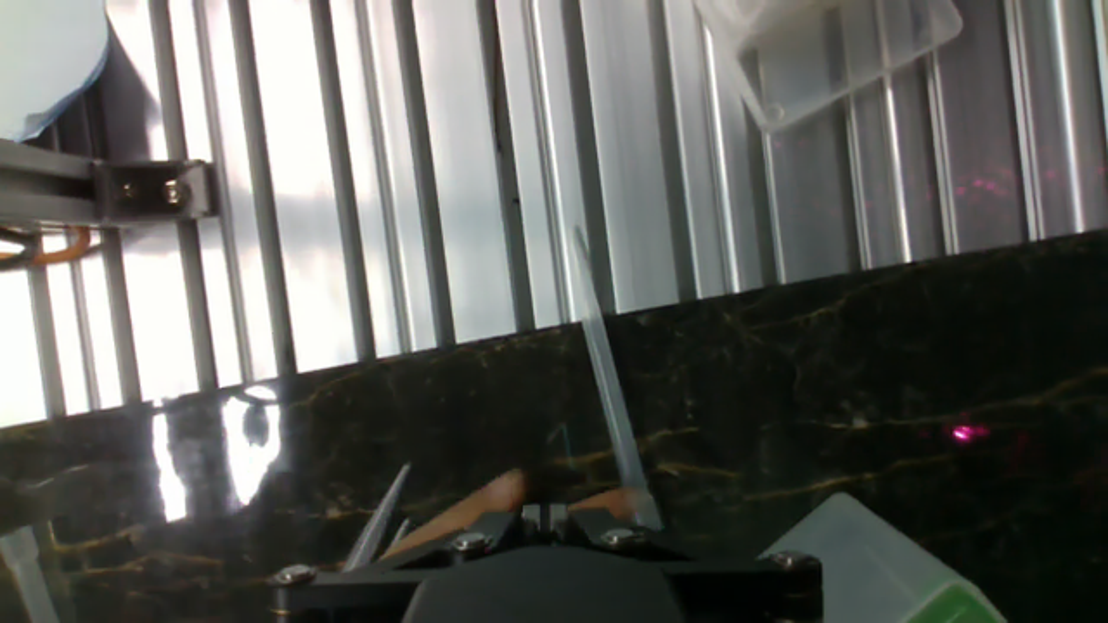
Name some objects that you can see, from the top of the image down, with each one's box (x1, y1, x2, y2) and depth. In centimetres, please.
- translucent plastic container: [694, 0, 963, 130], 36.6 cm
- white plastic object: [0, 0, 109, 140], 38.0 cm
- pointed metal tool: [571, 227, 663, 530], 37.7 cm
- pointed metal tool: [343, 464, 410, 573], 38.4 cm
- translucent plastic container: [767, 493, 1004, 623], 29.0 cm
- white plastic object: [0, 526, 59, 623], 39.4 cm

